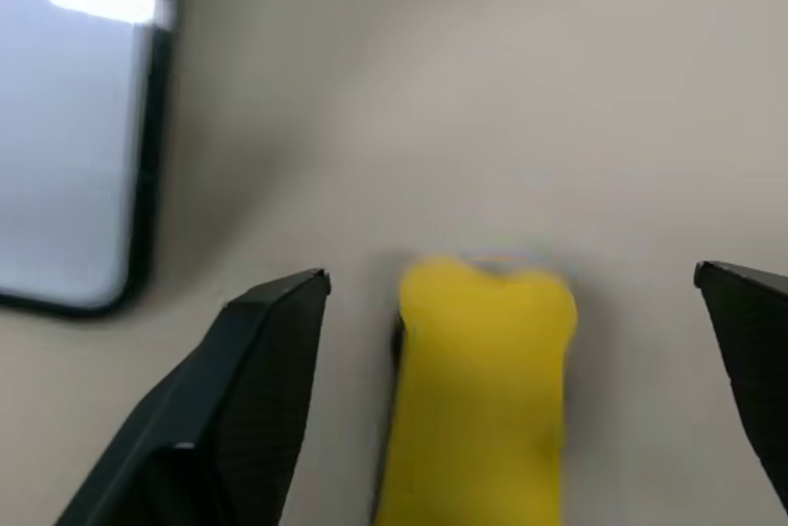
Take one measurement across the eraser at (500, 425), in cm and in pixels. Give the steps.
Actual size ≈ 3.6 cm
Opposite edges: (388, 422), (565, 428)
Size in the image = √((565 − 388)² + (428 − 422)²) = 177 px
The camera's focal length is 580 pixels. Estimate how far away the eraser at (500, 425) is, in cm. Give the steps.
Depth = focal length × actual size / size in the image = 580 × 3.6 / 177 = 11.8 cm
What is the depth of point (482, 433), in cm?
11.1
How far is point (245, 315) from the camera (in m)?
0.075
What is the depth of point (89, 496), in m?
0.057
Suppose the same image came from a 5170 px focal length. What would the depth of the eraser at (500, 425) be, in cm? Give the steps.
Depth = focal length × actual size / size in the image = 5170 × 3.6 / 177 = 105.2 cm
